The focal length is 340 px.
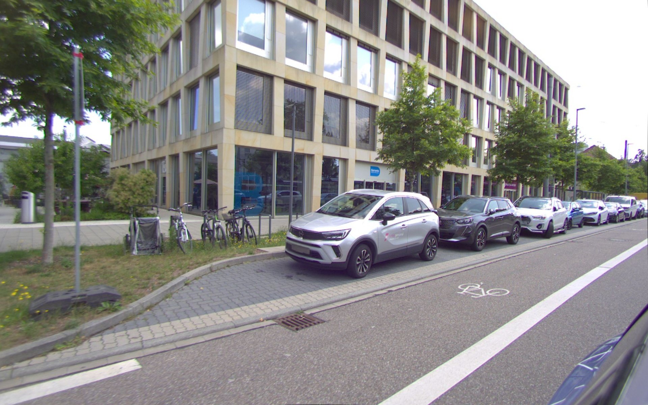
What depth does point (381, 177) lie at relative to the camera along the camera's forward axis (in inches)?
930

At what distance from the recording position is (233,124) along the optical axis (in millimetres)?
16003

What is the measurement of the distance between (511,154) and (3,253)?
25993mm

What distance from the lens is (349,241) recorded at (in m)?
6.01

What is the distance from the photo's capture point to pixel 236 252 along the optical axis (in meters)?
7.41

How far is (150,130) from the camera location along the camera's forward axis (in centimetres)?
2613

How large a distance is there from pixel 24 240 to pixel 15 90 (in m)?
3.33

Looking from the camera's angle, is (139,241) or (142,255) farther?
(139,241)

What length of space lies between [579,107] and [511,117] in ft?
28.8

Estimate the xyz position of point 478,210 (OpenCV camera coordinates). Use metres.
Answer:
(4.74, 0.35, 10.03)

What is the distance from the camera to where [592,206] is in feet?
67.2

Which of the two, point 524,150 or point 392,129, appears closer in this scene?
point 392,129

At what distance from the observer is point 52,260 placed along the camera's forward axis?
6819 mm

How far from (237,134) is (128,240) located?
356 inches

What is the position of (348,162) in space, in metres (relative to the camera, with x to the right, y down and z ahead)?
(1.83, -2.20, 21.00)

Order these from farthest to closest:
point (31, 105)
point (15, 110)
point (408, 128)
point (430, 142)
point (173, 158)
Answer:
point (173, 158), point (408, 128), point (430, 142), point (31, 105), point (15, 110)

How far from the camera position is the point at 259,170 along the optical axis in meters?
23.9

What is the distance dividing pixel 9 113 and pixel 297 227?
621cm

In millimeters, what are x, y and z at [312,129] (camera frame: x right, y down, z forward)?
(-418, -3848, 19348)

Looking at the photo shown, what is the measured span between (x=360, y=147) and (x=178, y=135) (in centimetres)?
1183

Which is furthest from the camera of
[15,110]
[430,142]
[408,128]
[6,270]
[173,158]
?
[173,158]

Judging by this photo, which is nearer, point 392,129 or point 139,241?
point 139,241

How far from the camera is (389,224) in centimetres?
677
